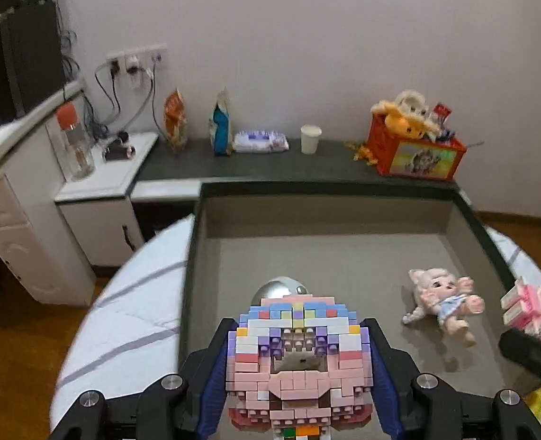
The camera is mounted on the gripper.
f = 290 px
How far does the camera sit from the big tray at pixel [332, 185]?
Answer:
10.9 inches.
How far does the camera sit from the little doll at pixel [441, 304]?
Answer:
7.6 inches.
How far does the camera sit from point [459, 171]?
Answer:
48.2 inches.
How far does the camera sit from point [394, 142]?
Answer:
34.6 inches.
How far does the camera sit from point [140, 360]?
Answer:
7.6 inches.
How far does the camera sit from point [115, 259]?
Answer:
39.9 inches.
